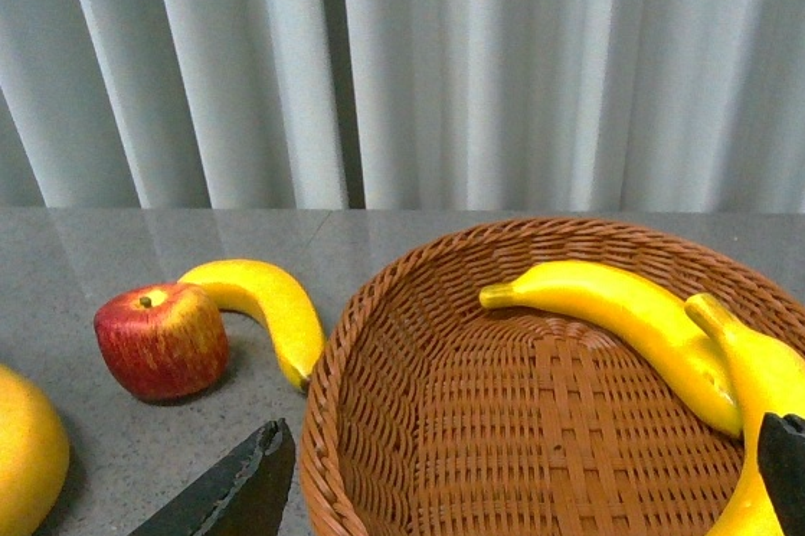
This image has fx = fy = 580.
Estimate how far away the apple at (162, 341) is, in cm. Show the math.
True size ≈ 6.9 cm
Endpoints: (145, 287), (181, 396)
Apparent size = √((181 - 145)² + (396 - 287)²) = 115 px
Depth = focal length × true size / apparent size = 580 × 6.9 / 115 = 34.8 cm
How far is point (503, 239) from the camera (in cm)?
40.5
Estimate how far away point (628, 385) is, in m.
0.340
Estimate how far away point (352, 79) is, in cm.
58.1
